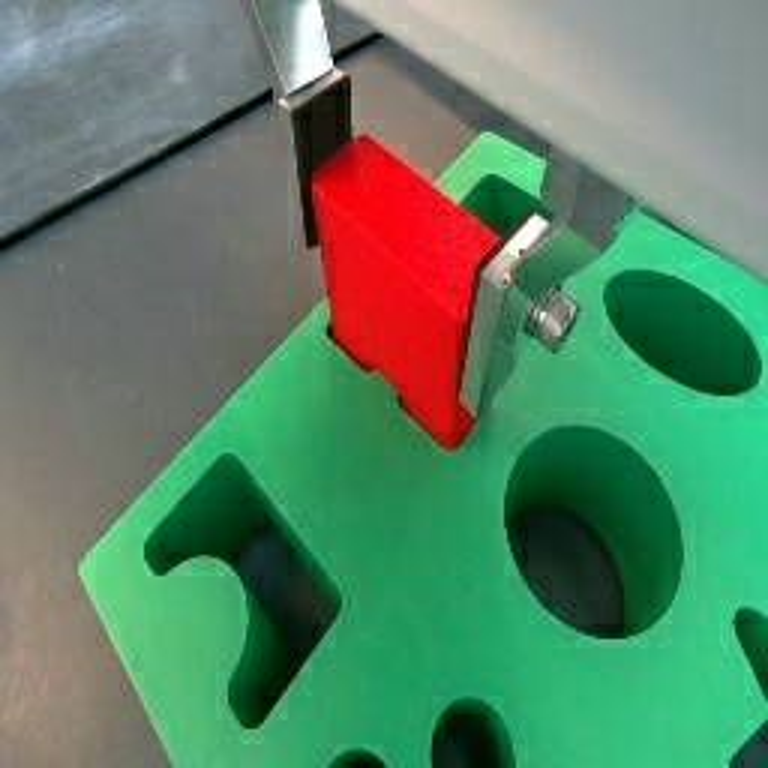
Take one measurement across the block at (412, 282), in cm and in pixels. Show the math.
True size ≈ 6.6 cm
Edges: (345, 350), (476, 219)
Size in the image = √((476 − 345)² + (350 − 219)²) = 185 px
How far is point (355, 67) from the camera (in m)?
0.37
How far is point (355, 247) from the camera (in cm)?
14.6
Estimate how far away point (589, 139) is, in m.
0.07
